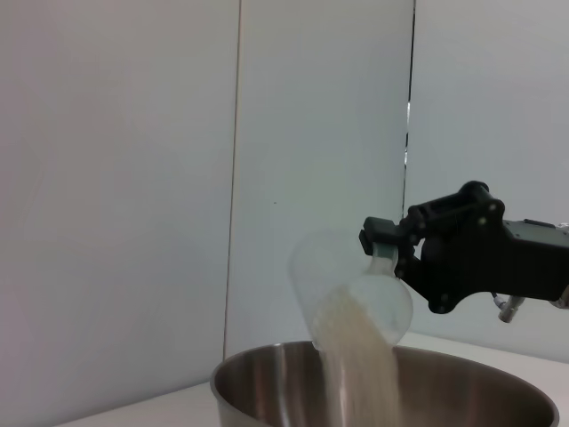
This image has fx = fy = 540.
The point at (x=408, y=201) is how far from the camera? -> About 40.2 inches
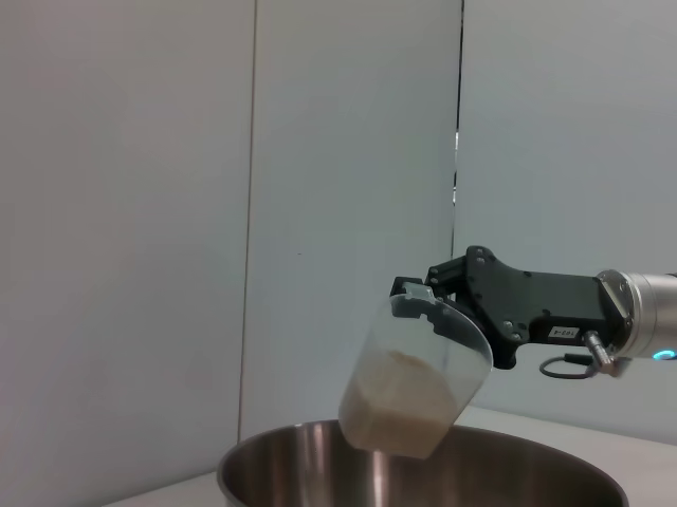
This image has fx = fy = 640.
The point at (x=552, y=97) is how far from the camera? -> About 36.9 inches
